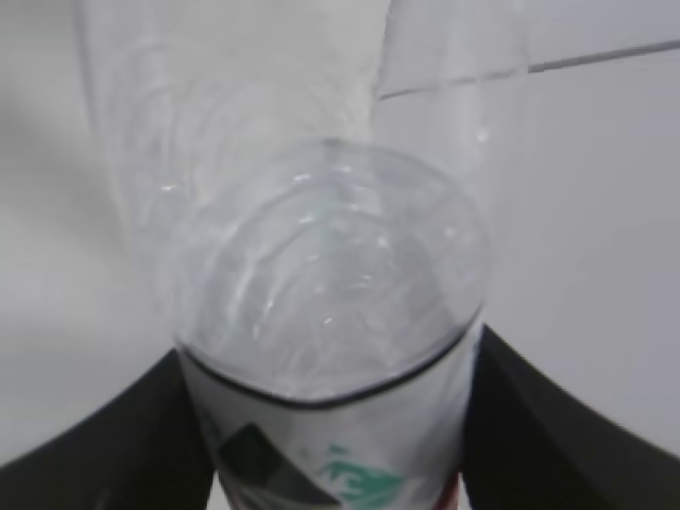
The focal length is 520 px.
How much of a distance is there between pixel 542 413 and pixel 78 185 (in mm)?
221

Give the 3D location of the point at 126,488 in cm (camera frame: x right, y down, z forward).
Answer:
(-2.5, 3.0, 6.1)

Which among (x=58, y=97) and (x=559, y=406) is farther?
(x=58, y=97)

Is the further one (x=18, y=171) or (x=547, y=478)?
(x=18, y=171)

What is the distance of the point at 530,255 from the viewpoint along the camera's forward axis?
15.62 inches

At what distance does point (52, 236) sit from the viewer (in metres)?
0.225

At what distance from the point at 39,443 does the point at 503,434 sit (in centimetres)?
20.9

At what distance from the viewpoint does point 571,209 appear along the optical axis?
394mm

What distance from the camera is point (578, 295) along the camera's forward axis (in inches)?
14.74

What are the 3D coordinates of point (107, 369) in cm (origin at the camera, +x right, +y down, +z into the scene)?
(-10.9, 6.3, 24.5)

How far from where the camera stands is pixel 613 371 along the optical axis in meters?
0.358

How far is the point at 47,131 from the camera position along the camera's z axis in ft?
0.733

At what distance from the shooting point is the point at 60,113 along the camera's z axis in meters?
0.228

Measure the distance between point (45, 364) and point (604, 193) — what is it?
36.7cm

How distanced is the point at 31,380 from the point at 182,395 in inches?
6.70

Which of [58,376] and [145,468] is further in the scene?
[58,376]

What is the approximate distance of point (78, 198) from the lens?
23.4 centimetres

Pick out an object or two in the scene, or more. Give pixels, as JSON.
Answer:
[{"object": "bottle", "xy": [330, 320]}]
